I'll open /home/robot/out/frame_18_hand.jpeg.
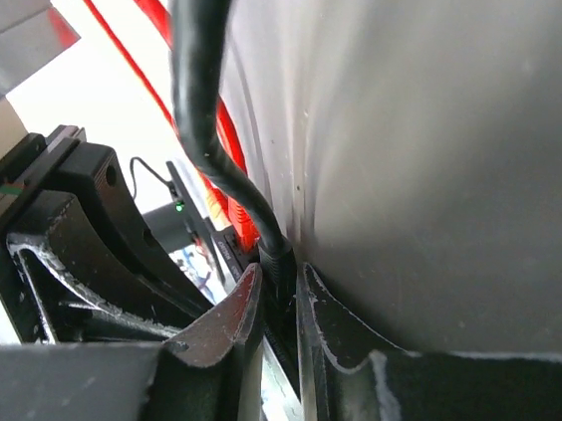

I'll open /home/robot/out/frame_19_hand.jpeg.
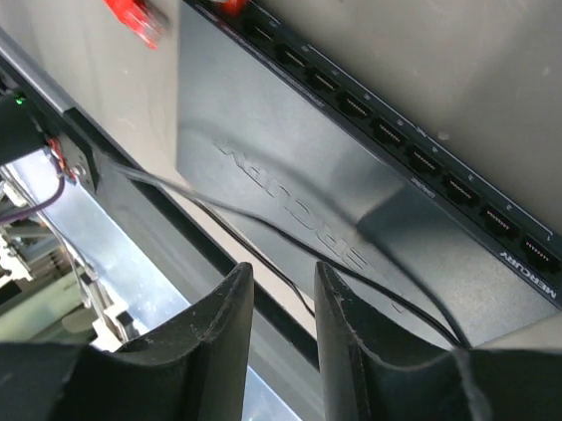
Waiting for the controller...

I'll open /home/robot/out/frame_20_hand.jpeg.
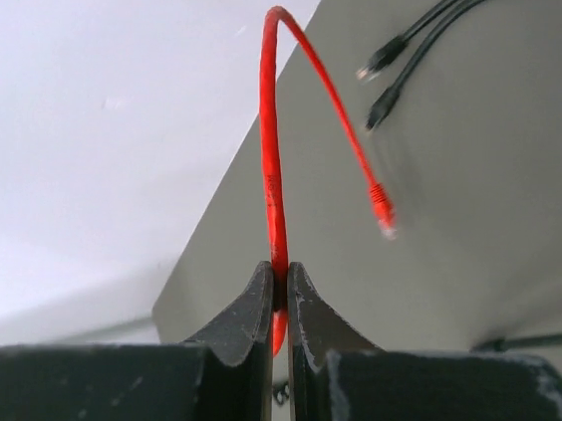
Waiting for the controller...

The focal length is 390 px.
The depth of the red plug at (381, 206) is 323 mm.
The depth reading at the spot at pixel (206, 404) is 32 mm.
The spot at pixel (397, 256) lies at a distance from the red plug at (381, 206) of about 44 mm.
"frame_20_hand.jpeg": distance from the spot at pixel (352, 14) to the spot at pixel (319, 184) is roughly 156 mm
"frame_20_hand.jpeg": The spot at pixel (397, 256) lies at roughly 320 mm from the camera.
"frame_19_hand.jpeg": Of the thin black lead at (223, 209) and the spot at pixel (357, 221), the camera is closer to the spot at pixel (357, 221).
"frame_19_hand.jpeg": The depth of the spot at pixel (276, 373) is 365 mm.
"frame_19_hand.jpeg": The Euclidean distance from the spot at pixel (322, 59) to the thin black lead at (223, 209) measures 97 mm.
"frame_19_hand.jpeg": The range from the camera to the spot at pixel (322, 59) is 138 mm.
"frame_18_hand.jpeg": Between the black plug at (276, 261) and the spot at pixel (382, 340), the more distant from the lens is the black plug at (276, 261).
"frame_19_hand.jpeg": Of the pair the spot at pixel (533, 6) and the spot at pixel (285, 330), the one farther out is the spot at pixel (285, 330).
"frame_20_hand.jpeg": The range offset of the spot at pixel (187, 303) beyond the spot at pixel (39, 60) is 463 mm.
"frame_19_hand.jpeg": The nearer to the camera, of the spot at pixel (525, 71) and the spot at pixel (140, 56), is the spot at pixel (525, 71).
